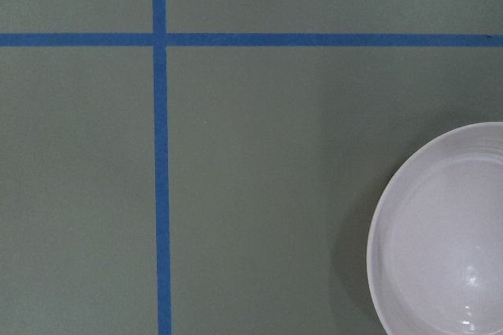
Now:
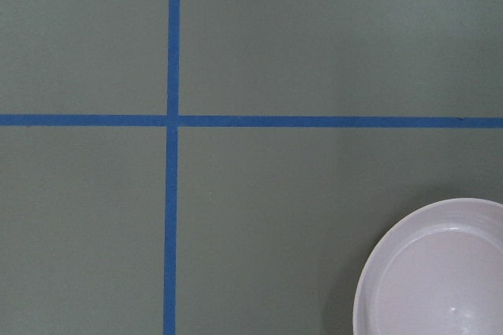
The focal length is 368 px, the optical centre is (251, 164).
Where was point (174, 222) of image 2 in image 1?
[165, 155]
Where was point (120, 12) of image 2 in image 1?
out of view
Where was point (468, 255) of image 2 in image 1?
[492, 189]
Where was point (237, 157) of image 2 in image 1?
[234, 82]
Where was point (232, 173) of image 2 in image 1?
[229, 99]
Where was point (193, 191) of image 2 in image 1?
[186, 120]
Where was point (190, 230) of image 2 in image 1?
[183, 163]
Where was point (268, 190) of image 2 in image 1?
[270, 118]
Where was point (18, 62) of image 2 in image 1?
out of view
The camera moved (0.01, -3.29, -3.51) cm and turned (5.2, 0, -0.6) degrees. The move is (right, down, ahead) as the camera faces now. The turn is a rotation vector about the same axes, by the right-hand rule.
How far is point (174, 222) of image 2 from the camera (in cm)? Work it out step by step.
Match in image 1: (165, 155)
Lens distortion: small
Without the rotation = (165, 155) rotated by (-5.2, 0, 0.6) degrees = (165, 188)
Shift in y = 188 − 222 = -34 px
Pixels from centre = 188 − 164 = 24 px
Depth = (focal length × move down − pixels from centre × move ahead) ÷ shift = (368 × (-3.29) − 24 × (-3.51)) ÷ (-34) = (-1210.72 − (-84.24)) ÷ (-34) = -1126.48 ÷ (-34) = 33.1 cm
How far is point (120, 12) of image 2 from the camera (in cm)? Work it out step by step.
Match in image 1: out of view, so can't triangulate
Estimated depth ≈ 33.8 cm
